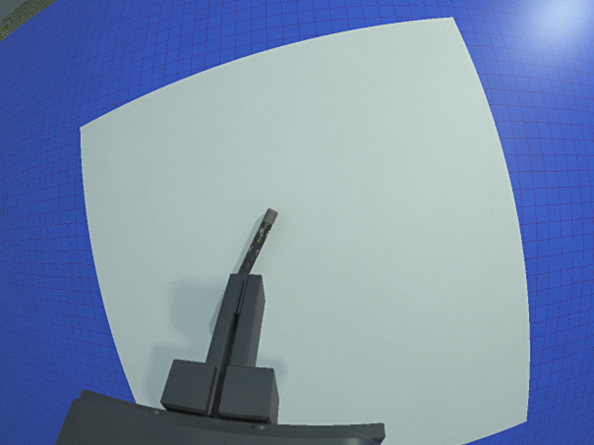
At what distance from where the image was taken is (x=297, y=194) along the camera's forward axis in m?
0.241

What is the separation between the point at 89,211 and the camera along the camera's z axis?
0.897 feet

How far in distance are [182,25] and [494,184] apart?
12.67 inches

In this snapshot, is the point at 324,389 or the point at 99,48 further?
the point at 99,48

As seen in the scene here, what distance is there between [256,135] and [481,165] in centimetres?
18.3

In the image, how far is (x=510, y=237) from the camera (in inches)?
8.47

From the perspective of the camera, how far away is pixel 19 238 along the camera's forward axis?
29.6 centimetres

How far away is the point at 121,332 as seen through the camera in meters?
0.269

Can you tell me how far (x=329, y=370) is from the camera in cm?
23.8

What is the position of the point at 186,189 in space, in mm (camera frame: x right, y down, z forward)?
(-94, -28, 256)

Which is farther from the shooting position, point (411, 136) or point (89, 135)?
point (89, 135)

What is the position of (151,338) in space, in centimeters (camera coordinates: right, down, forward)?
(-13.7, 10.9, 26.3)

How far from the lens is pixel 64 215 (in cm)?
28.0

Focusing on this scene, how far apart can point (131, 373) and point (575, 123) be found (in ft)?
1.637

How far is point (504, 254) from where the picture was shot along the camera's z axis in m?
0.216

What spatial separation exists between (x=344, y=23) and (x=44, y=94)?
36.8 cm
